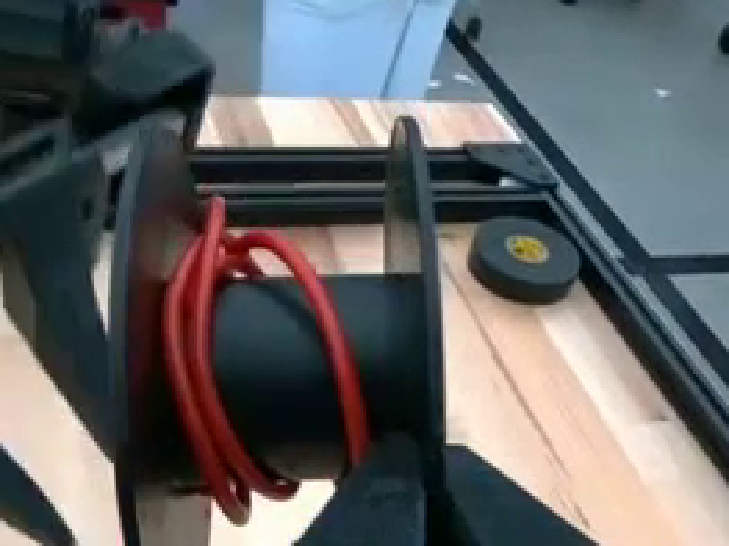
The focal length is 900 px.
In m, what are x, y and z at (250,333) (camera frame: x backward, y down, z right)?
(-0.122, 0.008, -0.016)

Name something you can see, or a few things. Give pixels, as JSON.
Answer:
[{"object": "thin red wire", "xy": [192, 367]}]

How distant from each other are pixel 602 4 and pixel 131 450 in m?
3.661

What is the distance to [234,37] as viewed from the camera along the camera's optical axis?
8.354ft

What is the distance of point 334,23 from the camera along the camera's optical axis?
170.0cm

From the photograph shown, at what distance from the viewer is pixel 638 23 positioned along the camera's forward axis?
133.93 inches

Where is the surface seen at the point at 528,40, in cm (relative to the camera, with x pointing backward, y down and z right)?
(-309.9, -78.5, 55.2)

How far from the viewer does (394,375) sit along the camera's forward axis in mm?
120

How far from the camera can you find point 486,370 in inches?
21.77

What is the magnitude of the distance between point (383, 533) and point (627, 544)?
42.9 cm

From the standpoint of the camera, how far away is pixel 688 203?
2402 mm

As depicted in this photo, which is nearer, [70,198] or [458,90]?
[70,198]

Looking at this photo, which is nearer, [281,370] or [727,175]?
[281,370]

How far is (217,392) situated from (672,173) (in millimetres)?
2576

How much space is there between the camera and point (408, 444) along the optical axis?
0.104 metres

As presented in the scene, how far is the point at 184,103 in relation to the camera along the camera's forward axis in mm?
258

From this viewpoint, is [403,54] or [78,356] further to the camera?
[403,54]

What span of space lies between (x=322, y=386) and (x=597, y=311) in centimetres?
52.8
